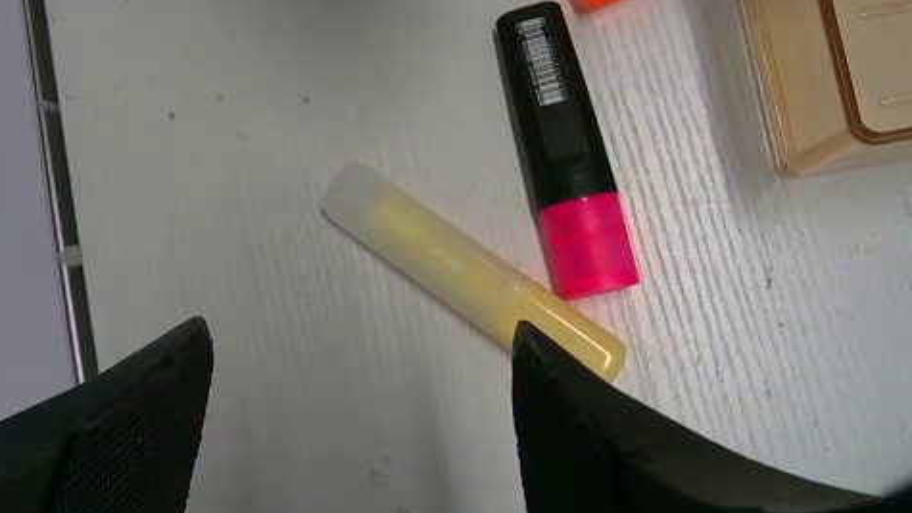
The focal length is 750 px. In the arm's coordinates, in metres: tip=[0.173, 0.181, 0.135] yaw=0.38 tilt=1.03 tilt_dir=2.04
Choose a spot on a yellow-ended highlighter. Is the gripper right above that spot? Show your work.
Yellow-ended highlighter: at (392, 223)
Going straight down, the gripper lands at: (424, 347)
Offset right in the picture ≈ -0.009 m
Offset up in the picture ≈ 0.042 m
Picture right, in the arm's axes = (cos(yaw), sin(yaw)) = (cos(0.38), sin(0.38)) = (0.929, 0.371)
Picture up, in the arm's axes = (-sin(yaw), cos(yaw)) = (-0.371, 0.929)
Move = offset right * picture right + offset up * picture up = -0.009 * (0.929, 0.371) + 0.042 * (-0.371, 0.929) = (-0.024, 0.036) m
New position = tip + move = (0.173, 0.181) + (-0.024, 0.036) = (0.149, 0.217) m
Distance to move = sqrt((-0.024)^2 + 0.036^2) = 0.043 m
Lined up (within 0.02 m)? 0.043 >= 0.02, so no
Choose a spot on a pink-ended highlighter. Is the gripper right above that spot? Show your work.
Pink-ended highlighter: at (571, 185)
Going straight down, the gripper lands at: (424, 347)
Offset right in the picture ≈ 0.052 m
Offset up in the picture ≈ 0.054 m
Picture right, in the arm's axes = (cos(yaw), sin(yaw)) = (cos(0.38), sin(0.38)) = (0.929, 0.371)
Picture up, in the arm's axes = (-sin(yaw), cos(yaw)) = (-0.371, 0.929)
Move = offset right * picture right + offset up * picture up = 0.052 * (0.929, 0.371) + 0.054 * (-0.371, 0.929) = (0.028, 0.069) m
New position = tip + move = (0.173, 0.181) + (0.028, 0.069) = (0.201, 0.250) m
Distance to move = sqrt(0.028^2 + 0.069^2) = 0.074 m
Lined up (within 0.02 m)? 0.074 >= 0.02, so no
